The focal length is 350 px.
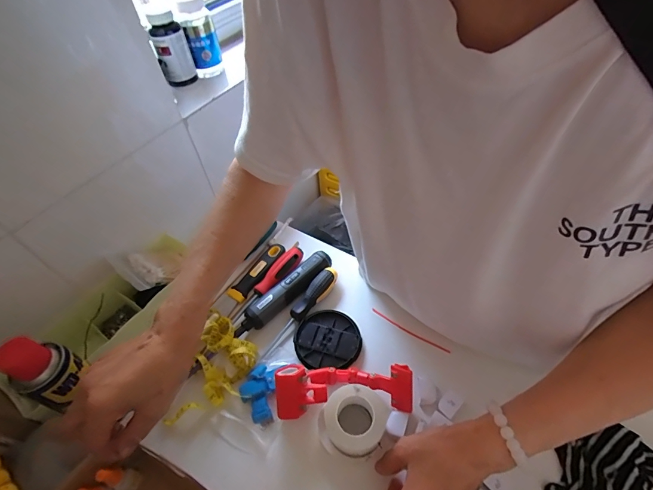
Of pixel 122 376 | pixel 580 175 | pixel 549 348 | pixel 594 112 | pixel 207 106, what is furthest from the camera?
pixel 207 106

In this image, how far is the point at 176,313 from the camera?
0.323 m

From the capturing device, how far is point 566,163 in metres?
0.186

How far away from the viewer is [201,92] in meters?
0.601

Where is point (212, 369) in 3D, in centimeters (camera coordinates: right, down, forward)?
(-14.7, 16.1, 45.1)

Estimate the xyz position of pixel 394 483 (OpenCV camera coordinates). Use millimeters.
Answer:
(73, 258, 378)

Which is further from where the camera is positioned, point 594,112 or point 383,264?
point 383,264

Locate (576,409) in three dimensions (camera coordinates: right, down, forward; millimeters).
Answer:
(196, 129, 274)

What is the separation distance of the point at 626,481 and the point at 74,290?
672 millimetres

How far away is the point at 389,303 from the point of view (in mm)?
517

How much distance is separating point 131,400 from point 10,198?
0.261 m

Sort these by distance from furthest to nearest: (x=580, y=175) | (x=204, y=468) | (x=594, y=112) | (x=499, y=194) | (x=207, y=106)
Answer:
(x=207, y=106) > (x=204, y=468) > (x=499, y=194) > (x=580, y=175) > (x=594, y=112)

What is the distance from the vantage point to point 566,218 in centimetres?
20.9

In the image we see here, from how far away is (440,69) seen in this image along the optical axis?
0.194 metres

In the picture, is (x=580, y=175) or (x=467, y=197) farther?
(x=467, y=197)

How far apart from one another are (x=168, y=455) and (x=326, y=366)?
0.674 feet

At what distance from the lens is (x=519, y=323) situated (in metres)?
0.317

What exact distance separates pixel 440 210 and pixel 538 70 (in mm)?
120

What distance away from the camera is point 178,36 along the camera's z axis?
0.530m

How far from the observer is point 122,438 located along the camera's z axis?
302 mm

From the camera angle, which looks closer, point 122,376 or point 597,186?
point 597,186

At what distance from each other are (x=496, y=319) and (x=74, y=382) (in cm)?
42.4

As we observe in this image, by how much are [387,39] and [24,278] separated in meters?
0.469
